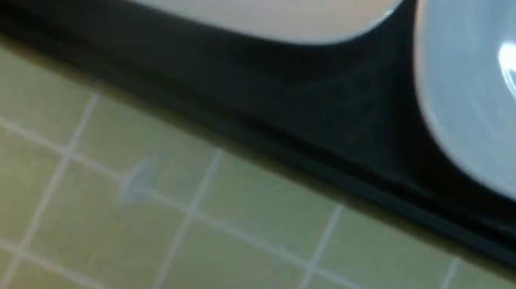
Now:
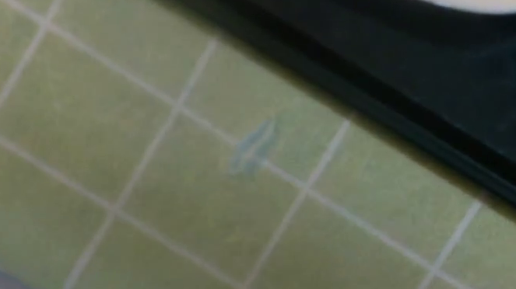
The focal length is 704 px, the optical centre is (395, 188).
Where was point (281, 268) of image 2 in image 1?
[176, 284]
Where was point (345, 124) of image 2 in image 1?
[219, 153]
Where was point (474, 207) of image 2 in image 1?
[338, 209]
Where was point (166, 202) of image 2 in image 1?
[66, 239]
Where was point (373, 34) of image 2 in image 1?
[234, 73]
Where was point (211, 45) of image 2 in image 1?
[94, 98]
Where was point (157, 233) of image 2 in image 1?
[60, 267]
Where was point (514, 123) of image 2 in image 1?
[360, 134]
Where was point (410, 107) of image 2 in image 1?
[273, 130]
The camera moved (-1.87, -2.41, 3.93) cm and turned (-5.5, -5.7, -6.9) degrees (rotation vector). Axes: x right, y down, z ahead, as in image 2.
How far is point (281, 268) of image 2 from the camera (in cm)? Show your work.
Match in image 1: (176, 284)
Lens distortion: small
With the camera's turn undone = (176, 284) rotated by (5.5, 5.7, 6.9) degrees = (246, 192)
Shift in y = 192 - 268 = -76 px
Pixels from centre = 192 - 188 = 4 px
Depth = (focal length * move down - pixels from centre * move ahead) / shift = (704 * (-2.41) - 4 * 3.93) / (-76) = (-1696.64 - 15.72) / (-76) = -1712.36 / (-76) = 22.5 cm
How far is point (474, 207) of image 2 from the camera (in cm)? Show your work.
Match in image 1: (338, 209)
Lens distortion: small
With the camera's turn undone = (338, 209) rotated by (5.5, 5.7, 6.9) degrees = (410, 139)
Shift in y = 139 - 207 = -68 px
Pixels from centre = 139 - 188 = -49 px
Depth = (focal length * move down - pixels from centre * move ahead) / shift = (704 * (-2.41) - (-49) * 3.93) / (-68) = (-1696.64 - (-192.57)) / (-68) = -1504.07 / (-68) = 22.1 cm
